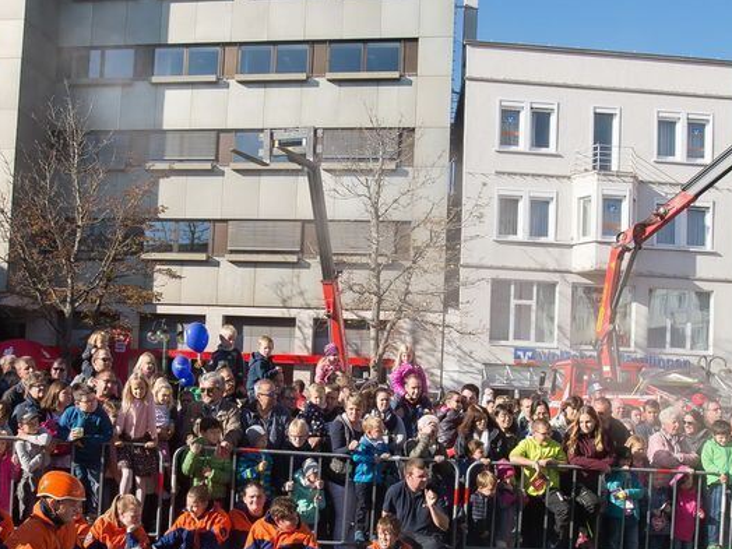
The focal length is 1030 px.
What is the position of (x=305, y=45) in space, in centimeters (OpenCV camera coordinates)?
(-198, -732, 3412)

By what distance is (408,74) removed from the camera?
109ft

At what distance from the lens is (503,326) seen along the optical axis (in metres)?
33.1

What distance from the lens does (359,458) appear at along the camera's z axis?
899 cm

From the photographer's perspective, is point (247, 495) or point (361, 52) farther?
point (361, 52)

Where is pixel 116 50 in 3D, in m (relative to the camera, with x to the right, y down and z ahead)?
(-8.36, -7.42, 35.19)

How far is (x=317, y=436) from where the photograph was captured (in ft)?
30.3

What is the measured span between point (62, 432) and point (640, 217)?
88.5ft

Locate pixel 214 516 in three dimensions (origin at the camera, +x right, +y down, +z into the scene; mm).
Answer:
(-1264, 2012, 8436)

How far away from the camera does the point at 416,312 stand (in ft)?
102

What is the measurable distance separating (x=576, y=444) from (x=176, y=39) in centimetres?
2806

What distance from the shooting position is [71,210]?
31.5 metres

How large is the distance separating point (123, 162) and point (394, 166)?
899 cm

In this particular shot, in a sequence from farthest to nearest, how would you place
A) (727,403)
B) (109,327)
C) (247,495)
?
1. (109,327)
2. (727,403)
3. (247,495)

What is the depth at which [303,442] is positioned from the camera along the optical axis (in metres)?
9.16

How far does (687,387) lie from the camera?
23036 mm

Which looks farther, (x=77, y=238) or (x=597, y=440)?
(x=77, y=238)

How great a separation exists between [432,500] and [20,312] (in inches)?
1045

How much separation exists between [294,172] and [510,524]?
24809 millimetres

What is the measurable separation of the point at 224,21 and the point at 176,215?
21.5ft

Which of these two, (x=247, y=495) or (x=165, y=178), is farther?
(x=165, y=178)

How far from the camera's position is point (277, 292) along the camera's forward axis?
1295 inches

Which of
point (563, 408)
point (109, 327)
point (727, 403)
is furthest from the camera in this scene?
point (109, 327)
